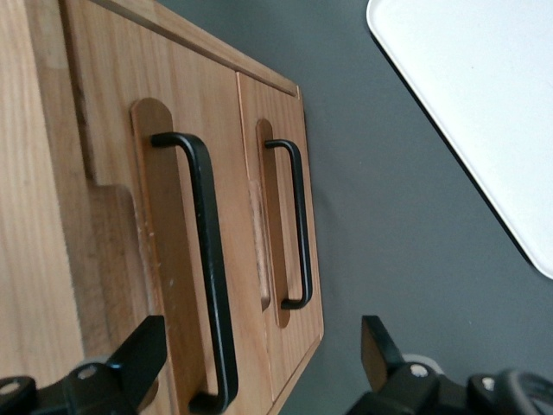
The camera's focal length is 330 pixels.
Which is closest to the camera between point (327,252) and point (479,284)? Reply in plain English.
Point (327,252) and point (479,284) differ in depth, and the closer of them is point (479,284).
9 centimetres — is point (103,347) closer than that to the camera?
No.
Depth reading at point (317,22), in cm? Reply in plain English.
From the lens, point (317,22) is about 40.9 centimetres away.
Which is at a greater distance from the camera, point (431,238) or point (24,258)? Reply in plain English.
Of the pair point (431,238) and point (24,258), the one farther out is point (431,238).
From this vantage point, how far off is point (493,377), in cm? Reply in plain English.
The z-distance from the camera to point (493,377) is 9.0 centimetres.
